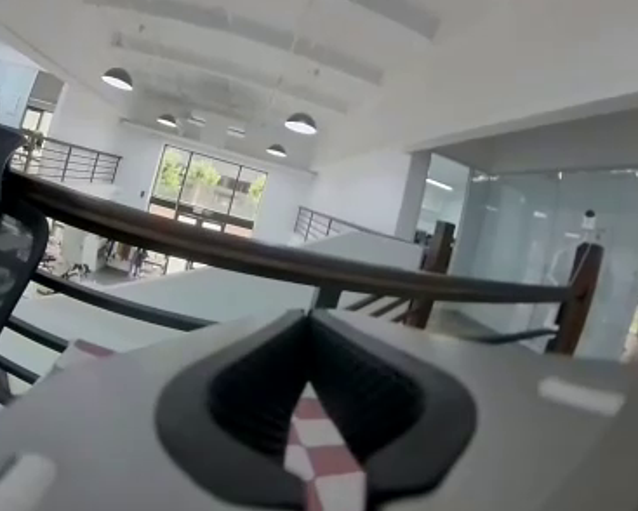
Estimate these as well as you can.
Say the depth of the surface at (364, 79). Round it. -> Looks like 358cm.
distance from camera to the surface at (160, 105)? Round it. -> The surface at (160, 105) sits about 451cm away.
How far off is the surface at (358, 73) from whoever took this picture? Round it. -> Around 354cm.
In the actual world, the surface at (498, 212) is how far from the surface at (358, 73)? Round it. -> Somewhere around 320cm.
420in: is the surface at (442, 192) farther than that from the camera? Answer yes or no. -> no
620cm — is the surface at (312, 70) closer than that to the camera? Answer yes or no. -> yes
